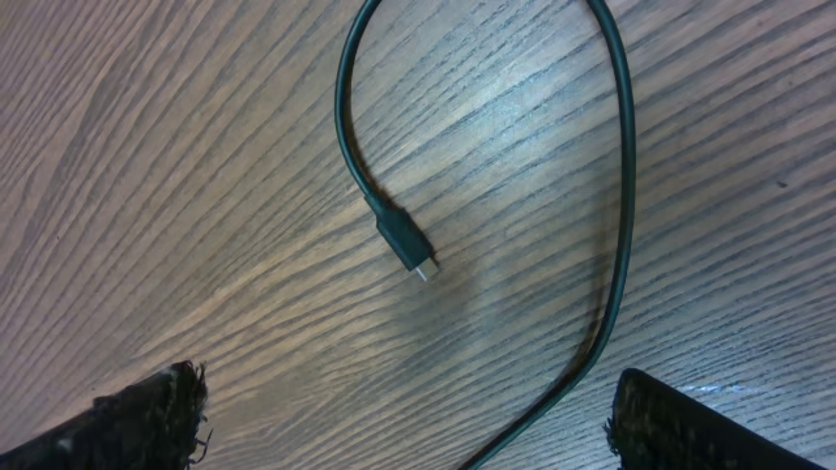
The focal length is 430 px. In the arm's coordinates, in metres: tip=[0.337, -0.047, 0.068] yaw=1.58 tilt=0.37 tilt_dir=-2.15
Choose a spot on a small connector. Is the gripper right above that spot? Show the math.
Small connector: at (405, 236)
Spot straight below the gripper: (476, 279)
Gap right in the image ≈ -0.028 m
Gap up in the image ≈ 0.015 m
Image right, in the arm's axes = (cos(yaw), sin(yaw)) = (cos(1.58), sin(1.58)) = (-0.009, 1.000)
Image up, in the arm's axes = (-sin(yaw), cos(yaw)) = (-1.000, -0.009)
Move = gap right · image right + gap up · image up = -0.028 · (-0.009, 1.000) + 0.015 · (-1.000, -0.009) = (-0.015, -0.028) m
New position = tip + move = (0.337, -0.047) + (-0.015, -0.028) = (0.322, -0.075) m
Distance to move = √((-0.015)² + (-0.028)²) = 0.032 m
Lined up (within 0.02 m)? 0.032 ≥ 0.02, so no
